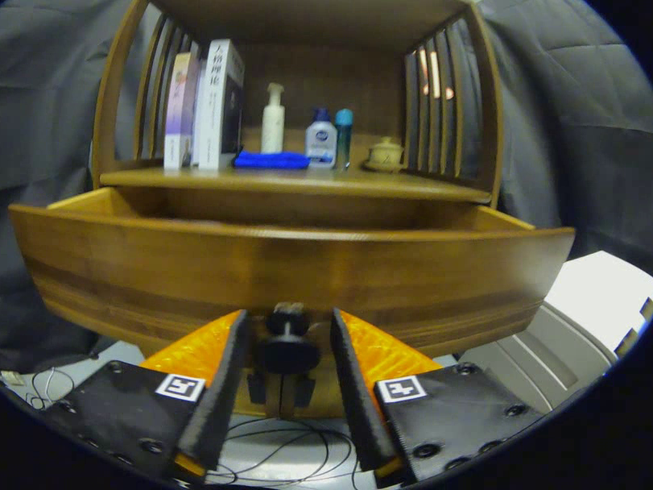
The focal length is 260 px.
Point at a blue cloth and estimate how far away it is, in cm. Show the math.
Pixel: (288, 160)
Opposite edges: (234, 159), (308, 161)
Size in the image = √((308 − 234)² + (161 − 159)²) = 74 px
Physical size ≈ 13.5 cm
Distance = focal length × physical size / size in the image = 260 × 13.5 / 74 = 47.4 cm
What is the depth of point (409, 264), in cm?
13.9
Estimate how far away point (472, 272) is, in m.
0.142
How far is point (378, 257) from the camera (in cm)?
13.7
